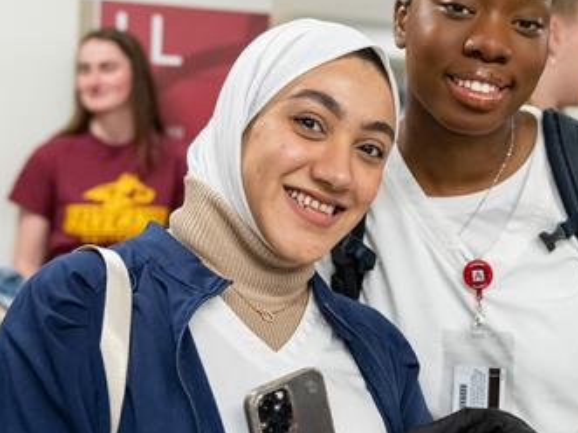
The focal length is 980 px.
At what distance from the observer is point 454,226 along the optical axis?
4.79 ft

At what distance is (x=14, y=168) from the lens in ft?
11.7

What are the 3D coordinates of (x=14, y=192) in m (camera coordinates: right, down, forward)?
(-0.93, -0.08, 3.40)

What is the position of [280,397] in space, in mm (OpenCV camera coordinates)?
(-9, 194, 1071)

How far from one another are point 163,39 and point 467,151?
243cm

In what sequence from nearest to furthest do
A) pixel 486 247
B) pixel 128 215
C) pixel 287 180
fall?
pixel 287 180, pixel 486 247, pixel 128 215

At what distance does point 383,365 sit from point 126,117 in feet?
7.64

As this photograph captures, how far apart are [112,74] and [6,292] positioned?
818 mm

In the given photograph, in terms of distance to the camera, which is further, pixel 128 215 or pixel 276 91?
pixel 128 215

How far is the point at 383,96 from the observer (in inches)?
46.8

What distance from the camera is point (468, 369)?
1.38 meters

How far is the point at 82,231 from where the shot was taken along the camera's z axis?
3291 millimetres

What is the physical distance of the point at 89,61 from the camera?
3374mm

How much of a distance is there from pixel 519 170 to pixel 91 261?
0.71 m

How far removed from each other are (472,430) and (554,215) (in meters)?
0.40

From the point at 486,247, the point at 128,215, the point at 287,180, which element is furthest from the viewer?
the point at 128,215

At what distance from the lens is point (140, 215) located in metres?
3.30

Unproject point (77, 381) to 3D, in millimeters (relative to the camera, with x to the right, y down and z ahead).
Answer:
(-210, 164, 1005)

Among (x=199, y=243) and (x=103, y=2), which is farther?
(x=103, y=2)

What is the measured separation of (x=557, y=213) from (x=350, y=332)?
418 millimetres

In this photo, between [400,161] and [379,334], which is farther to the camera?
[400,161]

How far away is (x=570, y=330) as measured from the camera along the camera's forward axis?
1.38 m

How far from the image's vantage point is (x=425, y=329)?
1.41 meters
